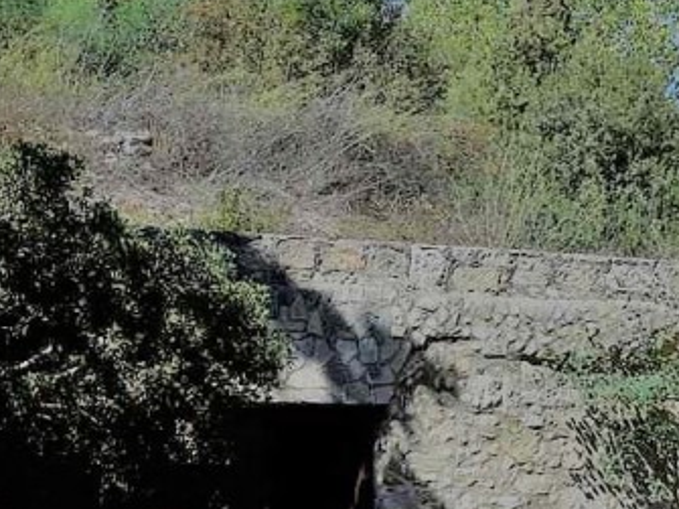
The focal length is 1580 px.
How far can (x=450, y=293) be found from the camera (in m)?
9.78

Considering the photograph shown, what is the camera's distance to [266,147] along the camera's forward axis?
14698mm

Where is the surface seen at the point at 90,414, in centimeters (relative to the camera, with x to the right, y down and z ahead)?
(-106, 68, 685)

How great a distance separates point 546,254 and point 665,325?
901mm

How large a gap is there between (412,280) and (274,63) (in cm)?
872

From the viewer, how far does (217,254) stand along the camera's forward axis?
25.3 feet

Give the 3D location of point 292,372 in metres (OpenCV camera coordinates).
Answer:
(-0.26, 0.67, 9.09)

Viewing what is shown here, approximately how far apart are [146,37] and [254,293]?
10.7m

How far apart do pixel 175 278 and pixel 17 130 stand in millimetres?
7332

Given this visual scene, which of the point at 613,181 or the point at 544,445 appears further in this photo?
the point at 613,181

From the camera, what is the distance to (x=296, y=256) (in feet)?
30.5

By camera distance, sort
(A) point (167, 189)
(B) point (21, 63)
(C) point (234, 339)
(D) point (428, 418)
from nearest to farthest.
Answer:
(C) point (234, 339) < (D) point (428, 418) < (A) point (167, 189) < (B) point (21, 63)

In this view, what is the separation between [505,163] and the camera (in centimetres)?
1494

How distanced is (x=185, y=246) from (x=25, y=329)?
37.7 inches

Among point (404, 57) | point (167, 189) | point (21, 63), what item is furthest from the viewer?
point (404, 57)

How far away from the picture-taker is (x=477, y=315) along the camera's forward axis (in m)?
9.71

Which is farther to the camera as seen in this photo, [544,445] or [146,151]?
[146,151]

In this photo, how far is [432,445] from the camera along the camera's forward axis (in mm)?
9502

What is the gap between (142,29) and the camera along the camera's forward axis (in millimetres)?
18007

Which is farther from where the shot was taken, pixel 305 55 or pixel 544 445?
pixel 305 55

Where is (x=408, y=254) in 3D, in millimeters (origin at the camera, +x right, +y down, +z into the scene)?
(425, 0, 9725)

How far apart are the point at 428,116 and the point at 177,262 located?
9587 mm

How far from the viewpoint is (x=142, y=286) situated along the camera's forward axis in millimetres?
7179
